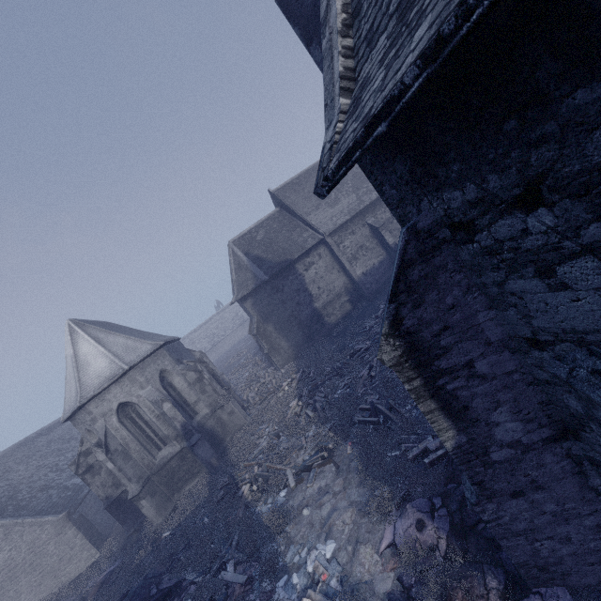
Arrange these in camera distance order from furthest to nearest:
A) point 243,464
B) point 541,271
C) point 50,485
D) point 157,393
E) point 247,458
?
point 50,485 > point 157,393 > point 247,458 > point 243,464 > point 541,271

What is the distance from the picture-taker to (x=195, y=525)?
12.7 metres

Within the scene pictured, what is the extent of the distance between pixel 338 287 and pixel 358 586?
20.9 m

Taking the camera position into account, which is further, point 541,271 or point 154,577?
point 154,577

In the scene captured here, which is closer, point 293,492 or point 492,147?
point 492,147

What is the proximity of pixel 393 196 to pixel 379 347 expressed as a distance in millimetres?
1912

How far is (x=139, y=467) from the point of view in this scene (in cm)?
1608

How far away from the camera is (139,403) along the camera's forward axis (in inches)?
652

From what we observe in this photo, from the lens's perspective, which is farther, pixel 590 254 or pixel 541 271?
pixel 541 271

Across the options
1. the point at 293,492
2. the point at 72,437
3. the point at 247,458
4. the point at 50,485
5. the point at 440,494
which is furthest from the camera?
the point at 72,437

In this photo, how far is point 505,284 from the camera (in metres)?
3.11

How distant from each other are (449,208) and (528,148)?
2.91 ft

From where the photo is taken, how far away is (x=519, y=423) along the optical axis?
3879 mm

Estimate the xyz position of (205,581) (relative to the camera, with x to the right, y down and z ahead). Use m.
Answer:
(-3.05, 8.99, 9.61)

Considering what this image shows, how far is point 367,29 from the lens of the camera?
2967mm

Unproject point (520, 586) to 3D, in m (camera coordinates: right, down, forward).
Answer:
(3.52, 4.57, 4.80)

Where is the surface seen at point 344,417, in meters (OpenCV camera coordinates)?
(1.84, 4.94, 12.69)

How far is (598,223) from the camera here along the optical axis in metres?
2.17

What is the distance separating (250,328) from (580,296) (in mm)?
27129

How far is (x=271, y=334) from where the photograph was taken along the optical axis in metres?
26.0

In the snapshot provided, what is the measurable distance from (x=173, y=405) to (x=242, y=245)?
14412mm

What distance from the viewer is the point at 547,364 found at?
335cm

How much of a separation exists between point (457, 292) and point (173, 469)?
18430 mm
